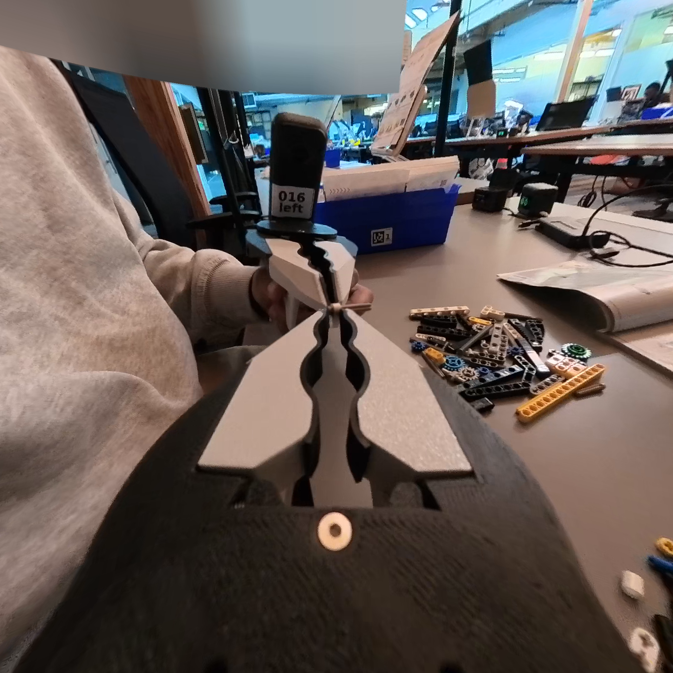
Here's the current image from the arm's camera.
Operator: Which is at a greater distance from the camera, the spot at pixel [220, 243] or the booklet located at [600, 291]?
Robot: spot at pixel [220, 243]
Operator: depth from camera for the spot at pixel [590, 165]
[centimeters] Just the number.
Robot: 168.3
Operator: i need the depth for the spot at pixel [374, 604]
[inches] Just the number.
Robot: 1.6
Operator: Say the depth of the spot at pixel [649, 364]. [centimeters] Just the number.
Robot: 25.1
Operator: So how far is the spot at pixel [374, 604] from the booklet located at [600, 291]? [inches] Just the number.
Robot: 14.9
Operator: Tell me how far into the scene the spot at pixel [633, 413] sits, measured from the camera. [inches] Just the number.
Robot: 8.4
